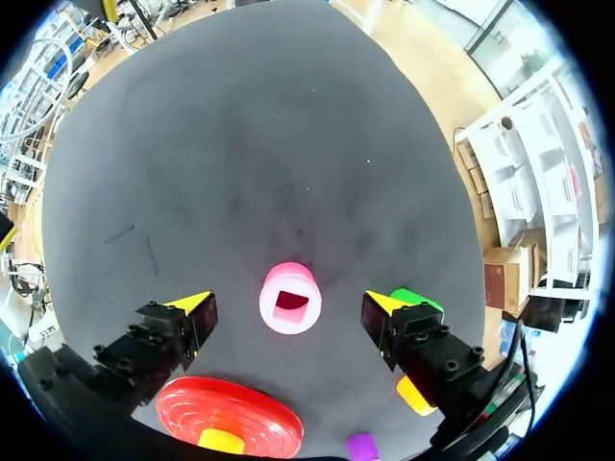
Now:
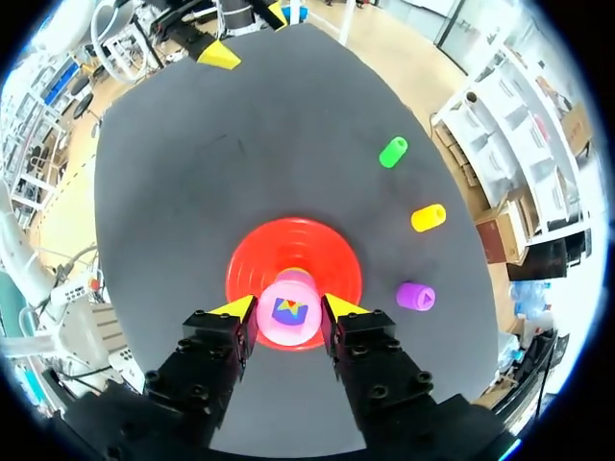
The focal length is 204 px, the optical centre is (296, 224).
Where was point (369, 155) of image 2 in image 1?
hidden
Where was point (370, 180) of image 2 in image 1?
[355, 345]
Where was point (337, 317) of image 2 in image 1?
on the gripper
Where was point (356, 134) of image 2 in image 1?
[358, 253]
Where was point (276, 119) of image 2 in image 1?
[202, 201]
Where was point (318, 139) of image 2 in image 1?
[274, 263]
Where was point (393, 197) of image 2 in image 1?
[384, 365]
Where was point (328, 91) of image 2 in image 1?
[320, 130]
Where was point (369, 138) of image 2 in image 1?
[380, 262]
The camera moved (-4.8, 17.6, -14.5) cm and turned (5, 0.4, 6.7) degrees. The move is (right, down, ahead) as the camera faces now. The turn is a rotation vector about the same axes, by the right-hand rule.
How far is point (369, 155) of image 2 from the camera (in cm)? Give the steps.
Same point in image 1: hidden, so can't triangulate
Depth ≈ 29.1 cm
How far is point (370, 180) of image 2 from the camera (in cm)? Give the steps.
Same point in image 1: (355, 345)
Lens distortion: too large to triangulate
Depth ≈ 28.3 cm
